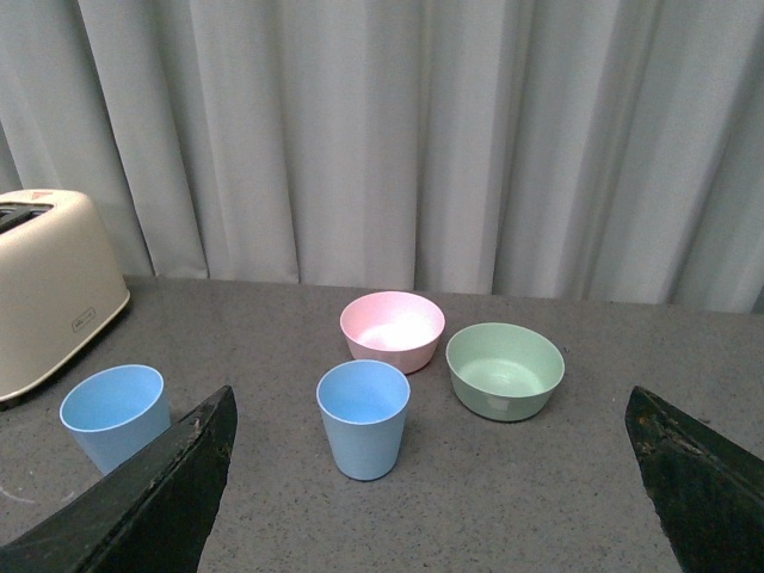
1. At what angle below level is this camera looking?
30°.
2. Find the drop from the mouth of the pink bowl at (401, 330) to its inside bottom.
1.6 inches.
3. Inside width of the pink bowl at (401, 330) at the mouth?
4.5 inches.
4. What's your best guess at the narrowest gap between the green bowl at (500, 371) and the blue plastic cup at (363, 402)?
2.6 inches.
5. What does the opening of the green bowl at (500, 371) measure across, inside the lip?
4.5 inches.
